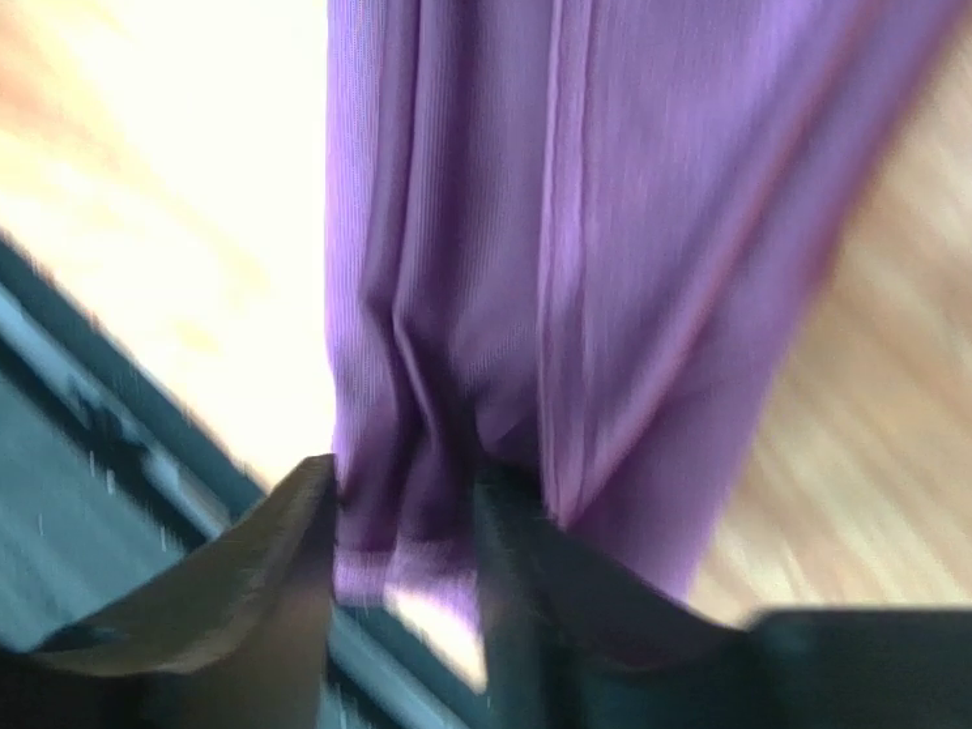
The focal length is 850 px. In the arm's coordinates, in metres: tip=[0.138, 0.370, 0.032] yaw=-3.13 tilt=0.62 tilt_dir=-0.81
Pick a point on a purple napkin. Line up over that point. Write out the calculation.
Purple napkin: at (622, 77)
Where the gripper would land: (426, 450)
Offset right in the picture ≈ 0.029 m
Offset up in the picture ≈ 0.067 m
Picture right, in the arm's axes = (cos(yaw), sin(yaw)) = (cos(-3.13), sin(-3.13)) = (-1.000, -0.012)
Picture up, in the arm's axes = (-sin(yaw), cos(yaw)) = (0.012, -1.000)
Move = offset right · picture right + offset up · picture up = 0.029 · (-1.000, -0.012) + 0.067 · (0.012, -1.000) = (-0.028, -0.067) m
Goal = tip + move = (0.138, 0.370) + (-0.028, -0.067) = (0.110, 0.303) m
Length of the move = √((-0.028)² + (-0.067)²) = 0.073 m
Lined up before moving (within 0.02 m)? 0.073 ≥ 0.02, so no
